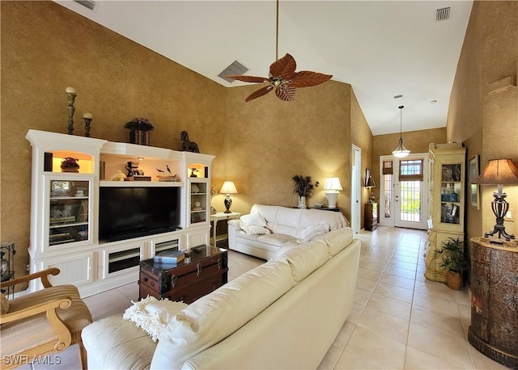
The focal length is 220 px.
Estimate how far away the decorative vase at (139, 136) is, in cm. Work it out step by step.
Edge pixels: (129, 137), (149, 137)
Physical size: about 33.6 cm
Size in the image = 149 - 129 = 20 px
Depth = focal length * physical size / size in the image = 220 * 33.6 / 20 = 369.6 cm
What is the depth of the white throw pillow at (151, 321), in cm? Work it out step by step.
Edge pixels: (182, 302), (153, 341)
Physical size: about 29.6 cm
Size in the image = sqrt((182 - 153)^2 + (341 - 302)^2) = 49 px
Depth = focal length * physical size / size in the image = 220 * 29.6 / 49 = 132.9 cm
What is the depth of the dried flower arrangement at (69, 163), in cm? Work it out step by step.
Edge pixels: (60, 165), (79, 165)
Physical size: about 25.3 cm
Size in the image = 79 - 60 = 19 px
Depth = focal length * physical size / size in the image = 220 * 25.3 / 19 = 292.9 cm
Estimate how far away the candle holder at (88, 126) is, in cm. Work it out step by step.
Edge pixels: (87, 112), (87, 137)
Physical size: about 33.9 cm
Size in the image = 137 - 112 = 25 px
Depth = focal length * physical size / size in the image = 220 * 33.9 / 25 = 298.3 cm
